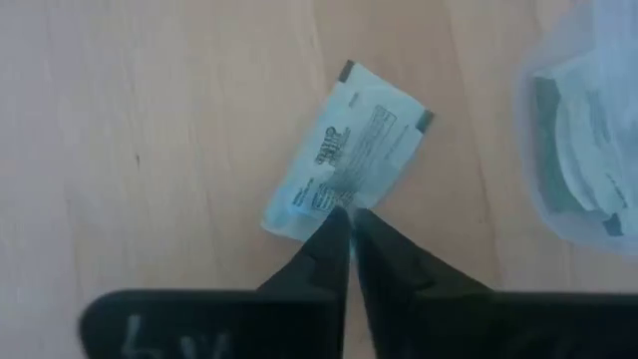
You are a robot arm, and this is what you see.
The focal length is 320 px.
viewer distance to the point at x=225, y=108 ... 8.9 centimetres
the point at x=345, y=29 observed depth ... 9.0 centimetres
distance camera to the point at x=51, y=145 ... 8.8 centimetres
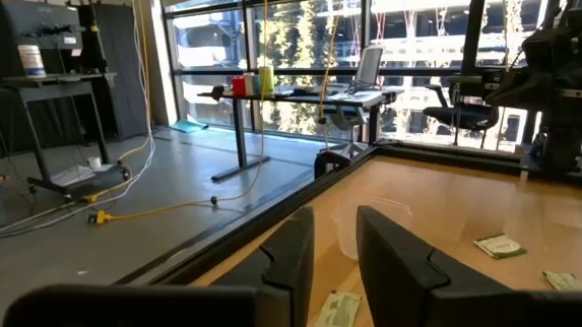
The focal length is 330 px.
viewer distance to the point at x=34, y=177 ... 287.7 centimetres
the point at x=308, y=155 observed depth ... 352.8 centimetres
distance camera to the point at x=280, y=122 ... 403.8 centimetres
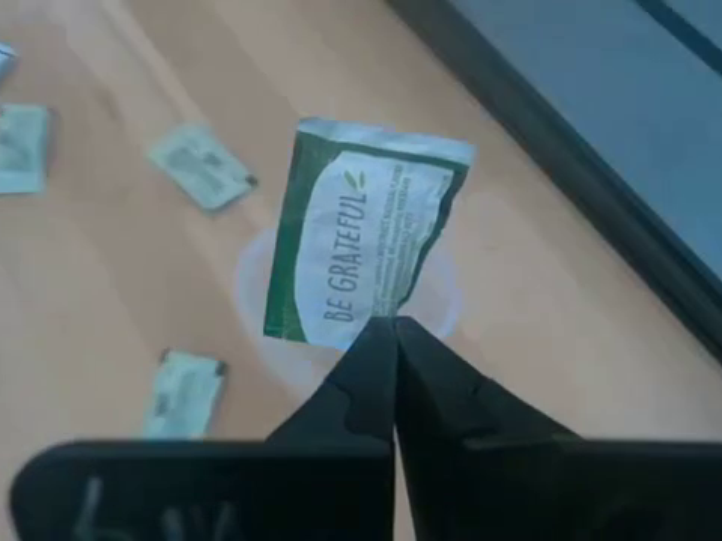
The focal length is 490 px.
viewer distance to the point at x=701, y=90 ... 104.3 centimetres
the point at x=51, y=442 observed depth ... 22.4 centimetres
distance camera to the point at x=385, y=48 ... 31.0 centimetres
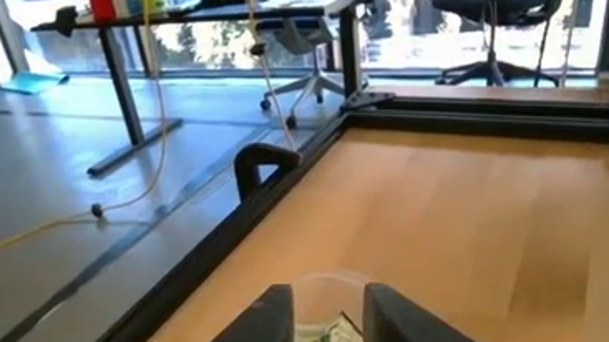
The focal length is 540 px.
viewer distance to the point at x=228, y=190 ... 247.3 centimetres
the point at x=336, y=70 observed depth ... 337.1 centimetres
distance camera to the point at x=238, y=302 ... 42.4 centimetres
